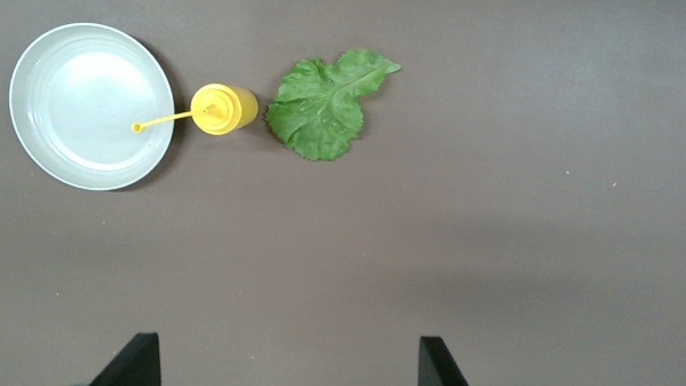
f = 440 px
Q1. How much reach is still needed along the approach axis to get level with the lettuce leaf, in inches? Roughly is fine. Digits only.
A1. 15

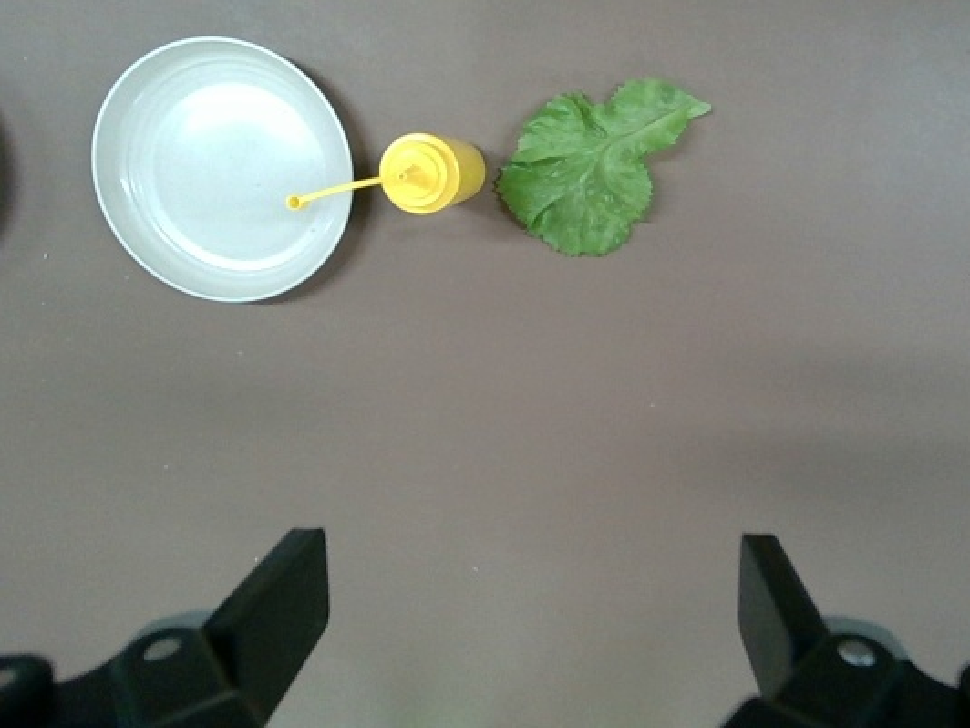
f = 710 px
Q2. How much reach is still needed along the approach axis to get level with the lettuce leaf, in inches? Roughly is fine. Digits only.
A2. 16

